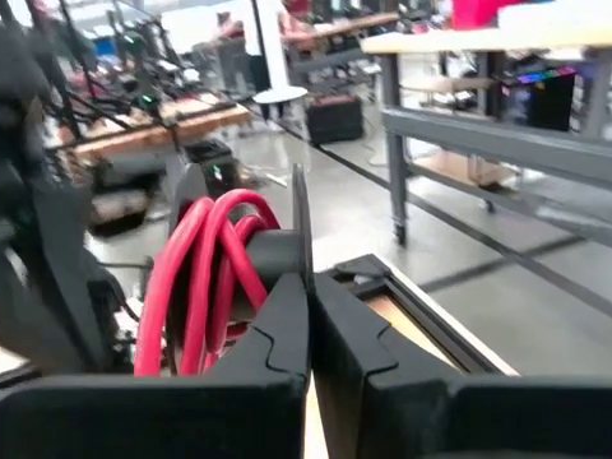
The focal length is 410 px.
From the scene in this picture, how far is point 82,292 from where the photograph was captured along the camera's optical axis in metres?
0.167

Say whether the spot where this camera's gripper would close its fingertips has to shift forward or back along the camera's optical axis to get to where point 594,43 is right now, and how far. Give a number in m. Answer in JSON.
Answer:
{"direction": "forward", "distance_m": 0.835}

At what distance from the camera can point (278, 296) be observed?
88 millimetres

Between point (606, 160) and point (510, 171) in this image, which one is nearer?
point (606, 160)

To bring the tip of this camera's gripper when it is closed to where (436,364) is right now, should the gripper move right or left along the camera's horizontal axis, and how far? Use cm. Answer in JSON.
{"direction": "right", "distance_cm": 2.0}

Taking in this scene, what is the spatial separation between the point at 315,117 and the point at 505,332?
2.840 meters

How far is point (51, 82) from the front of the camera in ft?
0.568

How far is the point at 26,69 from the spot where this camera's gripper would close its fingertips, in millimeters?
153

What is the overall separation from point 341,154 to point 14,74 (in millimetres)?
3629

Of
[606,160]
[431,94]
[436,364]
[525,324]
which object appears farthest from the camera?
[431,94]

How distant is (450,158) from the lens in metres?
1.905

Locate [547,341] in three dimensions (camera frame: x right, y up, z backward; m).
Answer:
(0.808, -0.376, -1.470)

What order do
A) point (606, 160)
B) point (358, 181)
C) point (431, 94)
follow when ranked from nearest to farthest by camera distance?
point (606, 160) → point (431, 94) → point (358, 181)

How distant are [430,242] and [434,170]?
1.499ft

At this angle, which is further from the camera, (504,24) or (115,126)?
(115,126)

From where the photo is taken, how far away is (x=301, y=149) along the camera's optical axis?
3.937 meters

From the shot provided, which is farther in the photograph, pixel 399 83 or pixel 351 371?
pixel 399 83

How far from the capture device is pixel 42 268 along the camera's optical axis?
16.3 centimetres

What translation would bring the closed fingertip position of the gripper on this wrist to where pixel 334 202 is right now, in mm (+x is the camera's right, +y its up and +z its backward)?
(185, 202, -2700)

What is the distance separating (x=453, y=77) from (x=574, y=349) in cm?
110.5

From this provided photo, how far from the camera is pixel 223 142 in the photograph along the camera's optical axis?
2544 millimetres

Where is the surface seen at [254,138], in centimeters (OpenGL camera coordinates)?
(-53.2, 92.5, -414.8)

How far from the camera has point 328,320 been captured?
0.262ft

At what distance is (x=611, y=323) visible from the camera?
150.4 centimetres

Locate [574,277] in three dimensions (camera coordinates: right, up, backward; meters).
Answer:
(1.065, -0.191, -1.751)

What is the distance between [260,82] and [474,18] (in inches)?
88.74

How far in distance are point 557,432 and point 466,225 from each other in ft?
7.758
